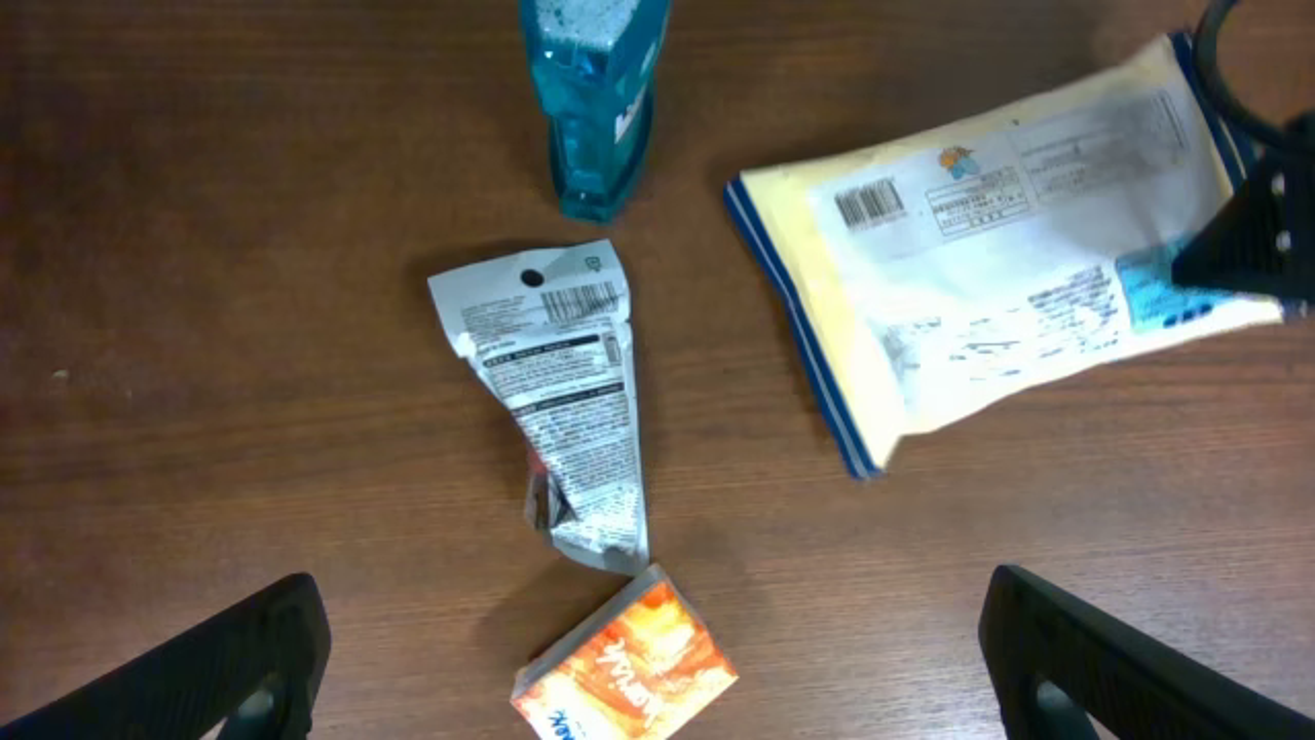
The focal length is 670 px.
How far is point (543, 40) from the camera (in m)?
0.16
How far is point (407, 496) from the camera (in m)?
0.28
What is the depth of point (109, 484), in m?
0.27
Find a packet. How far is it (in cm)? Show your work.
Location: (531, 305)
Endpoints: (520, 252), (598, 566)
Span in pixels = sqrt((598 - 520)**2 + (566 - 252)**2) = 324 px
Physical span ~ 13.3 cm
Depth = focal length * physical span / span in pixels = 670 * 13.3 / 324 = 27.5 cm
